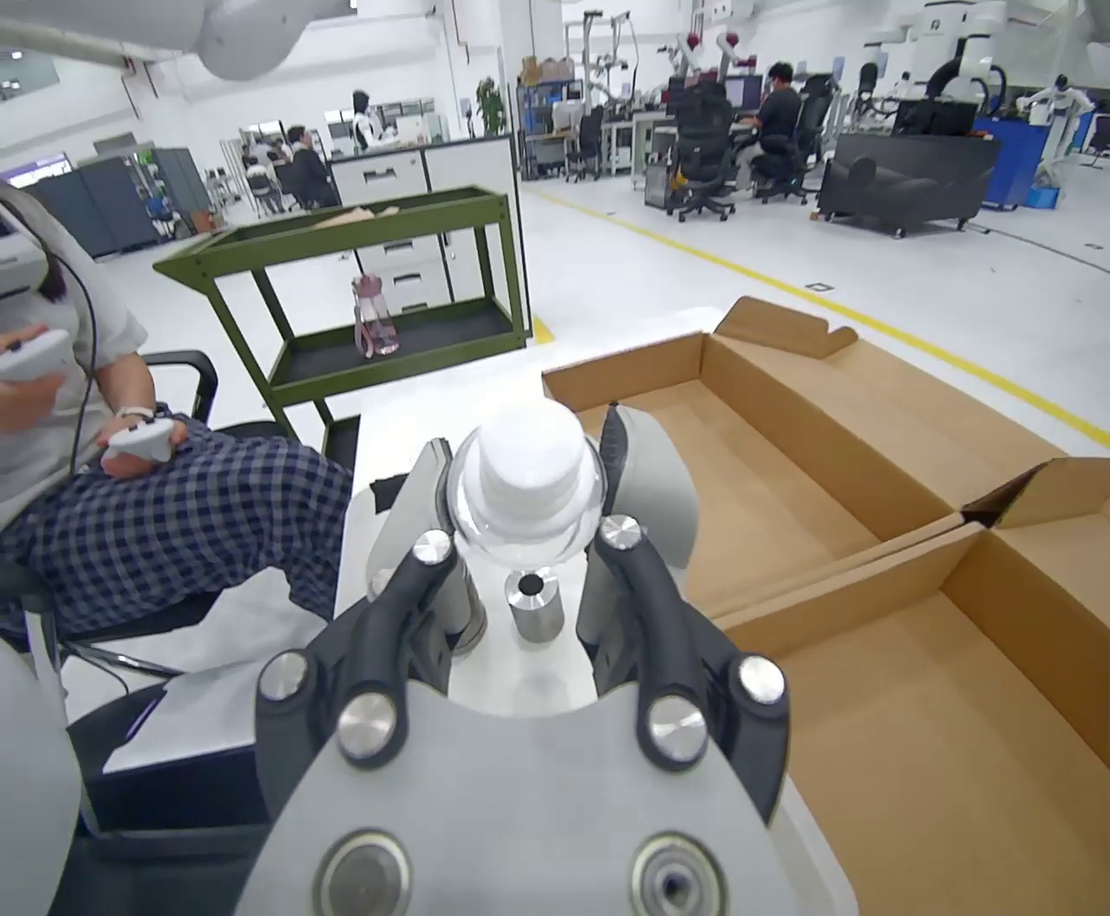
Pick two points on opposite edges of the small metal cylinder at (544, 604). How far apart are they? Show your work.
Real span ≈ 3.6 cm
Opposite edges: (511, 611), (562, 601)
Span in the image = √((562 - 511)² + (611 - 601)²) = 52 px
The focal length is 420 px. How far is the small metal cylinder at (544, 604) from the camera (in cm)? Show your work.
Depth = focal length · real span / span in the image = 420 · 3.6 / 52 = 29.1 cm
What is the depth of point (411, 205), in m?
1.04
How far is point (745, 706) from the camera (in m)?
0.06
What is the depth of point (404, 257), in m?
1.86
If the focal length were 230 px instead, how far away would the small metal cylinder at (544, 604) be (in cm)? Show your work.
Depth = focal length · real span / span in the image = 230 · 3.6 / 52 = 15.9 cm
